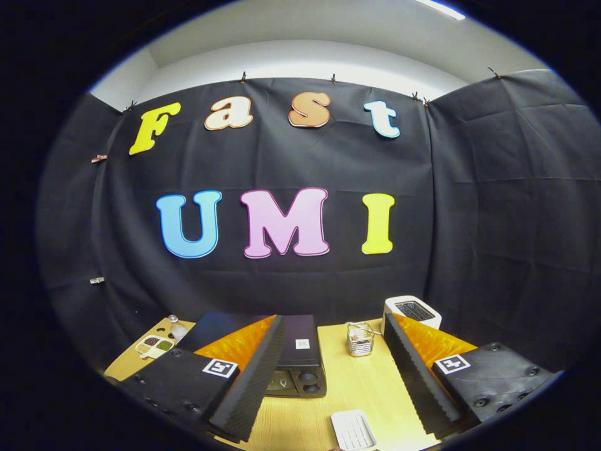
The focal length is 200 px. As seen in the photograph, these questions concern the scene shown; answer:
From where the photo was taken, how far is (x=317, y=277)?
847mm

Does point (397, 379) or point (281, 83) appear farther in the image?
point (281, 83)

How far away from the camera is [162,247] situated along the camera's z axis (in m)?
0.777

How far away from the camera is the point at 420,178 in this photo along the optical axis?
2.991 ft

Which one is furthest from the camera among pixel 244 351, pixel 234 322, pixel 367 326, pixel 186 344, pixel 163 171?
pixel 163 171

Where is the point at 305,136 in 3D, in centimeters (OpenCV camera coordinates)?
(1.1, -46.8, 85.9)

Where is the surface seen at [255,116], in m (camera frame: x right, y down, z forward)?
(-0.231, -0.586, 0.822)

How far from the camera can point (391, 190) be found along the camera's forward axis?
0.891m

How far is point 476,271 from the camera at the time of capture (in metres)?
0.684

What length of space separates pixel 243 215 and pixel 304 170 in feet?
1.096

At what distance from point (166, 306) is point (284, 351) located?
76.6 centimetres

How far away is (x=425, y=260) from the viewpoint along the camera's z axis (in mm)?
910

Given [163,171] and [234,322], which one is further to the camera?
[163,171]

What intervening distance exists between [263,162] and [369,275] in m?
0.741

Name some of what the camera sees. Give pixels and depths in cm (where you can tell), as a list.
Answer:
- white ridged dish [353,430]
- black toaster oven [299,359]: 31.2 cm
- white pop-up toaster [413,310]: 48.7 cm
- wooden table [357,382]: 36.7 cm
- small wire basket [360,339]
- small bottle [176,324]: 46.6 cm

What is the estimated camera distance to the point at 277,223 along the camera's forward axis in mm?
838

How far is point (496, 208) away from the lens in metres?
0.593

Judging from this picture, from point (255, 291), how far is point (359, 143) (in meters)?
0.912
